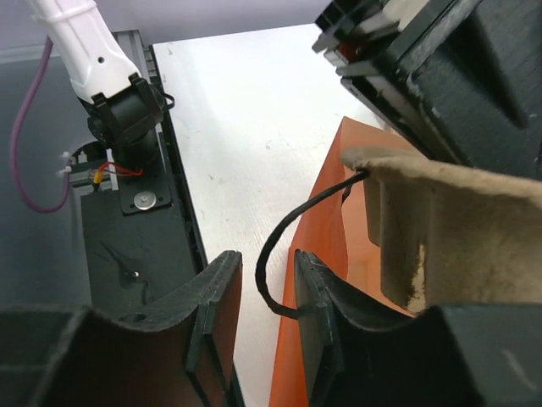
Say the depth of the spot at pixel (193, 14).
Approximately 64.6 cm.
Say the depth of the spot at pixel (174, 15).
Approximately 63.7 cm.
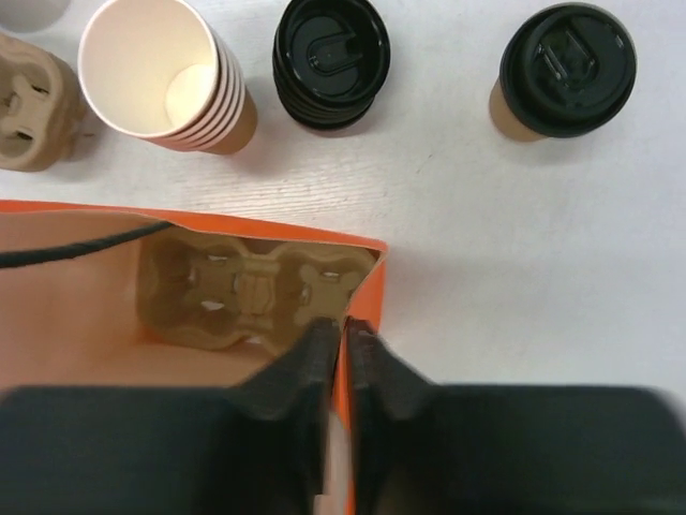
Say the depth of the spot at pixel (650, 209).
Approximately 37.3 cm.
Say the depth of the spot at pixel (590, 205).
Approximately 37.7 cm.
